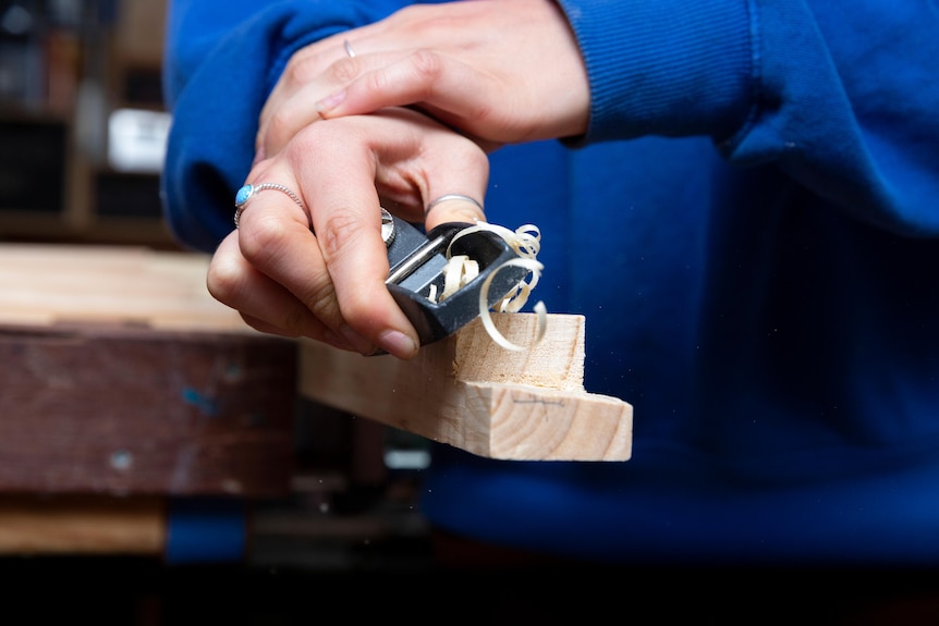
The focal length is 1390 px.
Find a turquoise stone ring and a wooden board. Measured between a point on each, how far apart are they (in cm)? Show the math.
Turquoise stone ring: at (258, 188), depth ≈ 44.3 cm
Wooden board: at (483, 392), depth ≈ 39.5 cm
Difference in the image plane ≈ 9.4 cm
Depth difference = 44.3 − 39.5 = 4.8 cm
Straight-line distance = √(difference in the image plane² + depth difference²) = √(9.4² + 4.8²) = 10.6 cm
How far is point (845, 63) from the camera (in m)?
0.485
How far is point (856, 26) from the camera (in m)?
0.484
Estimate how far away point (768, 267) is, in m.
0.552
